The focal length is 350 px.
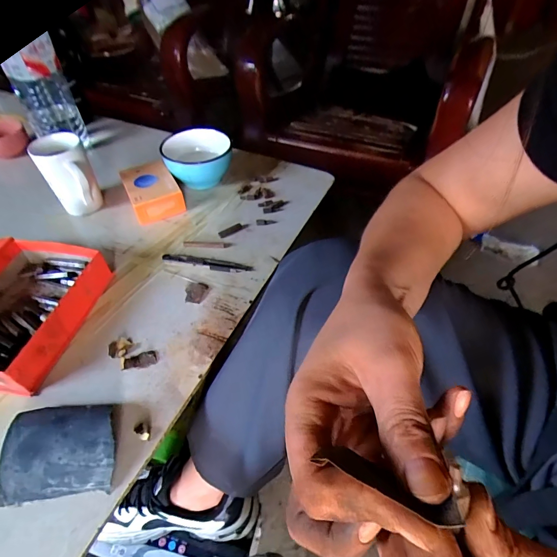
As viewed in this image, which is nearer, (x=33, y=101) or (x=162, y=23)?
(x=33, y=101)

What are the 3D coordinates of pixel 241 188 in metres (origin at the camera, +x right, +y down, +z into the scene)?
(-0.077, -0.185, 0.721)

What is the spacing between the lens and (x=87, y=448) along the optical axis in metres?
0.37

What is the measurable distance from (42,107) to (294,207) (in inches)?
24.64

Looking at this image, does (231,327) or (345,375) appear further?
(231,327)

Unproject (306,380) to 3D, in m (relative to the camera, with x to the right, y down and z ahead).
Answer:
(0.014, 0.050, 0.172)

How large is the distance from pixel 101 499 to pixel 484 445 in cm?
41.3

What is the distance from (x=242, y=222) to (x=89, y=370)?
34.6 cm

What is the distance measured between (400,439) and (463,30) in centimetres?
162.3

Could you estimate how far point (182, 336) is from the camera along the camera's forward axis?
1.610 ft

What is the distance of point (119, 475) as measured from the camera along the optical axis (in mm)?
372

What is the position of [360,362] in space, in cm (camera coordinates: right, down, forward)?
(3.9, 4.0, 16.8)

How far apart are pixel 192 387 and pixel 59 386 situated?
6.52 inches

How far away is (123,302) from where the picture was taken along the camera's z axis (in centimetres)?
52.8

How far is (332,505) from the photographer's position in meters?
0.13

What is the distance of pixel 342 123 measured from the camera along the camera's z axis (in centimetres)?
130.4

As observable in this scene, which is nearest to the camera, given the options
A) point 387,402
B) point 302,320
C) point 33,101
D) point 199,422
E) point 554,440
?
point 387,402

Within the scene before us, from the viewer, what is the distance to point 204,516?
0.50 meters

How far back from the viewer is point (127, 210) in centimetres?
67.3

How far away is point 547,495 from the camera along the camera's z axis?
362mm

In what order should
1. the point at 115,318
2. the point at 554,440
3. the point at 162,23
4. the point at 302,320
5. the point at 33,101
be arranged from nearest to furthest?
1. the point at 302,320
2. the point at 554,440
3. the point at 115,318
4. the point at 33,101
5. the point at 162,23

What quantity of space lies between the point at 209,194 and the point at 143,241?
0.18m

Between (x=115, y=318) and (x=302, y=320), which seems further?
(x=115, y=318)
